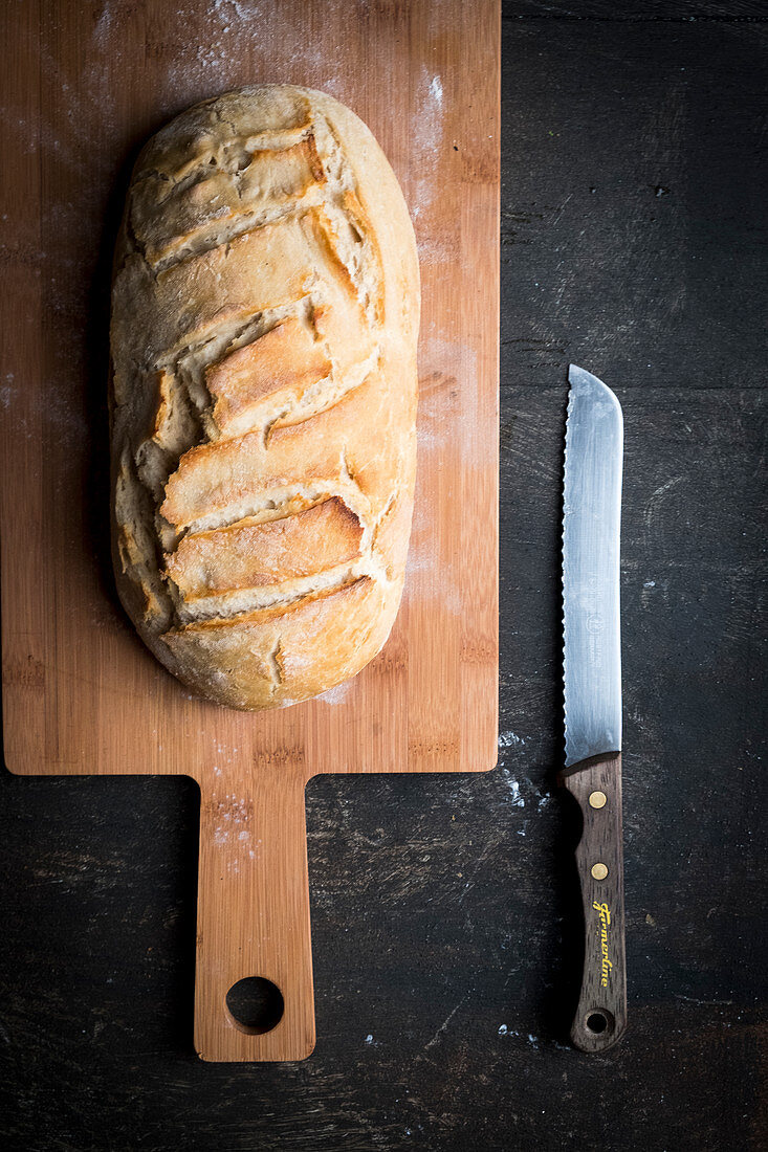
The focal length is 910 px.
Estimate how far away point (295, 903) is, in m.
0.408
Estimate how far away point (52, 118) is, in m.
0.395
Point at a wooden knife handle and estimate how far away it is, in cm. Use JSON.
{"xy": [599, 900], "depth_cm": 41.8}
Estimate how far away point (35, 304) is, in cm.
39.9
